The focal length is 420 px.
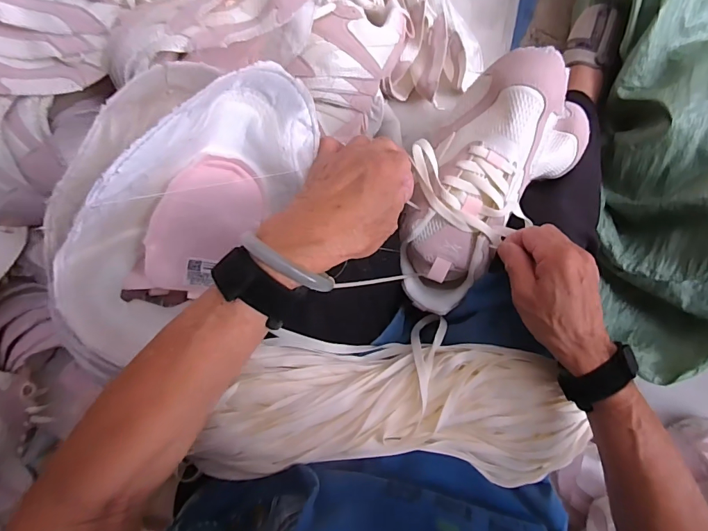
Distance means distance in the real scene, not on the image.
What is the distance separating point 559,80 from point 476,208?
12.5 cm

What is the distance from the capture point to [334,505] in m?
0.310

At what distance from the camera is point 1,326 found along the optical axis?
0.643 meters

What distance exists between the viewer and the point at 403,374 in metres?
0.377

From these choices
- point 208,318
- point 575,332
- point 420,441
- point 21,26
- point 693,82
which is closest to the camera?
point 208,318

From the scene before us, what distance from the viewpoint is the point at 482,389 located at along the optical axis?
1.206 ft

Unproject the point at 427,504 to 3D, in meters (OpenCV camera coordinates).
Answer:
(0.057, 0.181, 0.311)

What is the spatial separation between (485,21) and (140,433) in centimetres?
78.9

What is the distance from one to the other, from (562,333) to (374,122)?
0.485 m

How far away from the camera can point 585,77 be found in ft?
2.045

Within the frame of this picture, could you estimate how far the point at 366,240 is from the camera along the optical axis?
0.930 ft

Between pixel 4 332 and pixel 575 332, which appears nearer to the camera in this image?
pixel 575 332

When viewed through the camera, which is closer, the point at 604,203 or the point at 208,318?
the point at 208,318

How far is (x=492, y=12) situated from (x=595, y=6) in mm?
176

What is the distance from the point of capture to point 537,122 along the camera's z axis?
1.120ft

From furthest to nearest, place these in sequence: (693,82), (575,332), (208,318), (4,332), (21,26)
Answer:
(4,332), (693,82), (21,26), (575,332), (208,318)

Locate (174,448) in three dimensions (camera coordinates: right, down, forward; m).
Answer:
(-0.108, 0.112, 0.271)

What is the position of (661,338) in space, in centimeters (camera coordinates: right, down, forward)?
(58.0, 13.9, 72.6)

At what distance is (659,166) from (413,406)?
543 mm

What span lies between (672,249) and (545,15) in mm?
463

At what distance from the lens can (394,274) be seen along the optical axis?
1.336 feet

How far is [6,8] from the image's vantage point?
46.3 cm

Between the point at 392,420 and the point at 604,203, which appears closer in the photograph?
the point at 392,420
